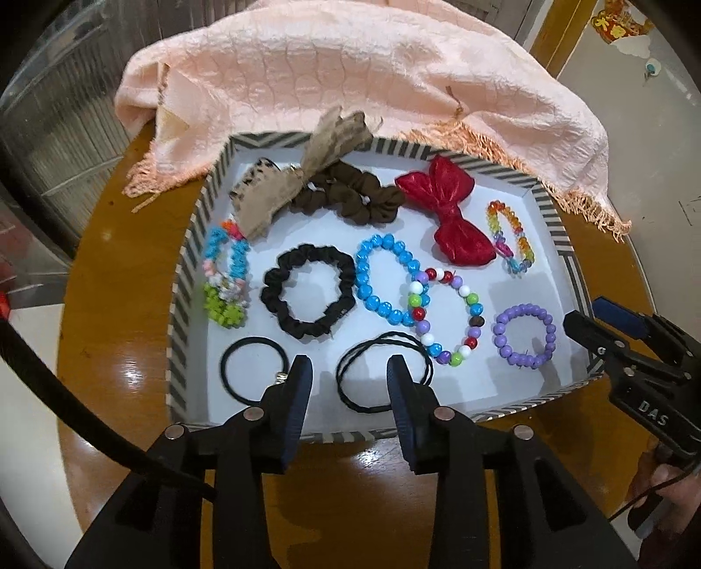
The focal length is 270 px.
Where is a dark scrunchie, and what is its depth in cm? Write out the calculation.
Position in the image: (329, 255)
Edges: (278, 322), (342, 252)
Apparent span = √((342 - 278)² + (322 - 252)²) = 95 px
Physical span ≈ 6.3 cm
Distance = focal length × physical span / apparent span = 270 × 6.3 / 95 = 17.9 cm
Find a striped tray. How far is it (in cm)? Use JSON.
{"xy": [193, 400], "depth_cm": 13.1}
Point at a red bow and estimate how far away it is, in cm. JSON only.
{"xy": [439, 190], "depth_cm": 21.0}
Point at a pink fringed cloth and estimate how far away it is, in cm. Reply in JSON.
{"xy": [432, 74], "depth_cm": 24.1}
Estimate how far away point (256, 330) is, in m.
0.166
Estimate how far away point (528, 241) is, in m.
0.237
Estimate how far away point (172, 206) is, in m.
0.198
